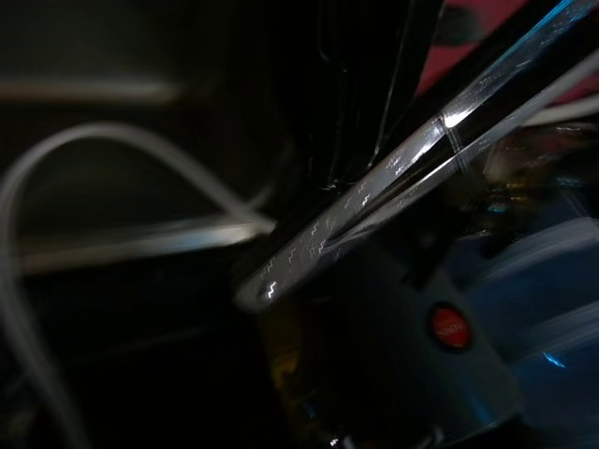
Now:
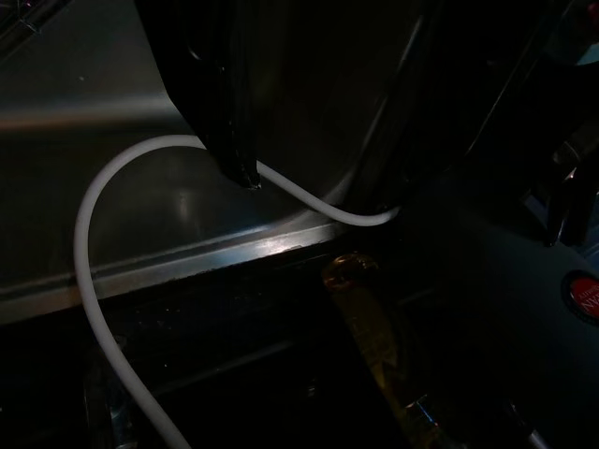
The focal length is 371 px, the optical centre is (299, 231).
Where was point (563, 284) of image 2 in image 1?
[430, 312]
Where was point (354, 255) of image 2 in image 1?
hidden
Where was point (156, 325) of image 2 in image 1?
[74, 302]
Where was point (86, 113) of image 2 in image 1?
[24, 90]
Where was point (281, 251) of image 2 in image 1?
[200, 247]
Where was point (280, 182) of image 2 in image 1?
[205, 186]
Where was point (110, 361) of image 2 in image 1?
[17, 335]
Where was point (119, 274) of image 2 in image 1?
[38, 254]
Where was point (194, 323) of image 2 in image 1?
[113, 303]
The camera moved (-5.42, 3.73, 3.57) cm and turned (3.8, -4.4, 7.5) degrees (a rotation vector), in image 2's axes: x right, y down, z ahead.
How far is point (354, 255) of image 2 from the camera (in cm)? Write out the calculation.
Same point in image 1: hidden, so can't triangulate
Depth ≈ 43.9 cm
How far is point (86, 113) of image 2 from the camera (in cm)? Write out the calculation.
Same point in image 1: (24, 90)
Lens distortion: small
Corrected for the turn = (24, 90) rotated by (-3.8, 4.4, -7.5) degrees = (57, 156)
Shift in y = 156 - 113 = 43 px
Pixels from centre = 156 - 231 = -75 px
Depth = (focal length · move down - pixels from centre · move ahead) / shift = (371 · 3.73 - (-75) · 3.57) / 43 = (1383.83 - (-267.75)) / 43 = 1651.58 / 43 = 38.4 cm
